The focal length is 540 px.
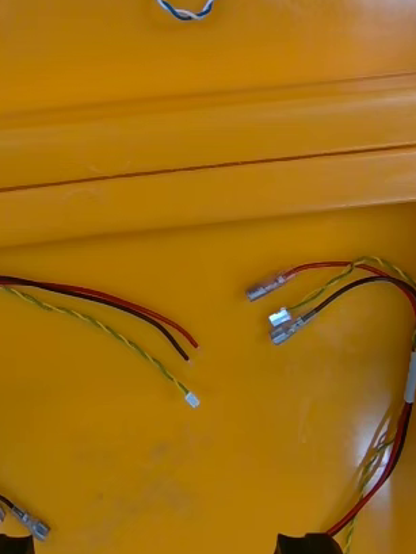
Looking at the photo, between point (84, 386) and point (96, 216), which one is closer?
point (96, 216)

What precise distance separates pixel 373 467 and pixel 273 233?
0.420 ft

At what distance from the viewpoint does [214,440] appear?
24.5 cm

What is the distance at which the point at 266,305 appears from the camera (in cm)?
22.9

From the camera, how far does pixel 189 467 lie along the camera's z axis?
9.75 inches

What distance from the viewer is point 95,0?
0.186m

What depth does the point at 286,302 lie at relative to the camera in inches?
9.00

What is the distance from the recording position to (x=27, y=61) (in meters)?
0.188

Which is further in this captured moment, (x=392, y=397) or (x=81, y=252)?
(x=392, y=397)

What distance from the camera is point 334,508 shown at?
0.266m

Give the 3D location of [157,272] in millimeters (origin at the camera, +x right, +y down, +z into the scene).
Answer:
(-21, -2, 218)

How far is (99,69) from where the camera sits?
0.193 meters

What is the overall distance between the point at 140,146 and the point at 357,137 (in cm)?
5.9

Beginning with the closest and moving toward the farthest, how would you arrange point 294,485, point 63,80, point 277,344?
point 63,80, point 277,344, point 294,485

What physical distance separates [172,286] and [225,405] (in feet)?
0.202

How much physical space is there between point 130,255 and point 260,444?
0.109m

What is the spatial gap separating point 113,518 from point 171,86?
19.6 centimetres

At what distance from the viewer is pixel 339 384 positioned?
24.5 cm

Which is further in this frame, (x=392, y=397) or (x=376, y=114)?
(x=392, y=397)

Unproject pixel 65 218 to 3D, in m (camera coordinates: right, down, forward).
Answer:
(-0.039, -0.016, 0.144)

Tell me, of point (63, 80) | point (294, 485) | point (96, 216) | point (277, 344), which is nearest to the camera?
point (96, 216)

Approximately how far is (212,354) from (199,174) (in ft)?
0.347

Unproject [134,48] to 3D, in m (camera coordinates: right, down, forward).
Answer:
(-0.026, -0.082, 0.192)
